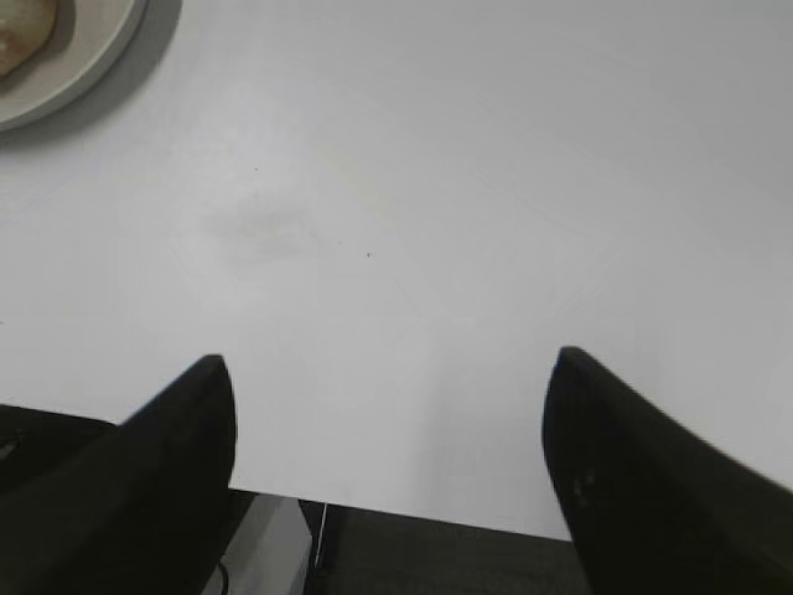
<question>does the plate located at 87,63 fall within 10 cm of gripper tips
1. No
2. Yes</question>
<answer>1.</answer>
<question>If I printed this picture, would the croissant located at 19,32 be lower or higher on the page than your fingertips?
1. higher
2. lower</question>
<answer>1.</answer>
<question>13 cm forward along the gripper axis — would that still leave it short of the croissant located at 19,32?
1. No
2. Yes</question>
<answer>2.</answer>
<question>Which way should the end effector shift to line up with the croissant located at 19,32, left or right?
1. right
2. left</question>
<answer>2.</answer>
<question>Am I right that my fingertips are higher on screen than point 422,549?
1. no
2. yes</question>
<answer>2.</answer>
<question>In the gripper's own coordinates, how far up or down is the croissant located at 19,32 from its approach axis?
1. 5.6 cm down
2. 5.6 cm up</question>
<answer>2.</answer>
